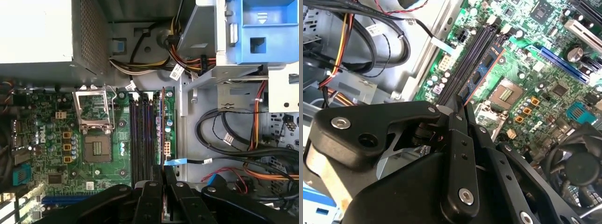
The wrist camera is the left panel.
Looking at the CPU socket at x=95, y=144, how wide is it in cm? 4
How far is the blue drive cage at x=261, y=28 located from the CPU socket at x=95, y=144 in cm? 25
